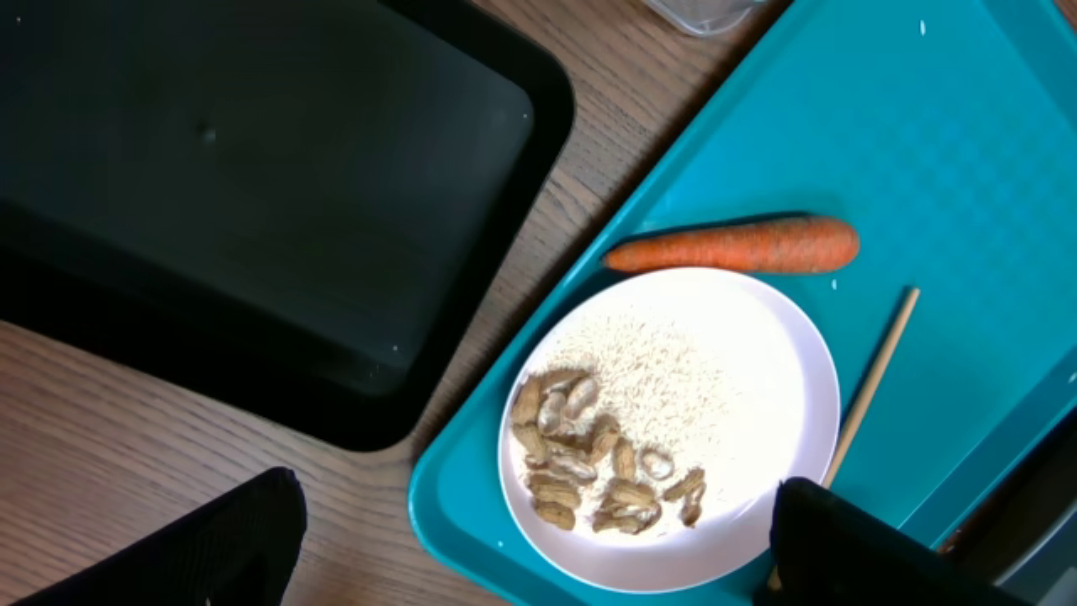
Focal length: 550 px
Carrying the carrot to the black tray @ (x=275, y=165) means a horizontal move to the left in the frame.
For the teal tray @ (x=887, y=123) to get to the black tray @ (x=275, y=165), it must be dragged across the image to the left.
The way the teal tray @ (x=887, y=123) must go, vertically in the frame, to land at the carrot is down.
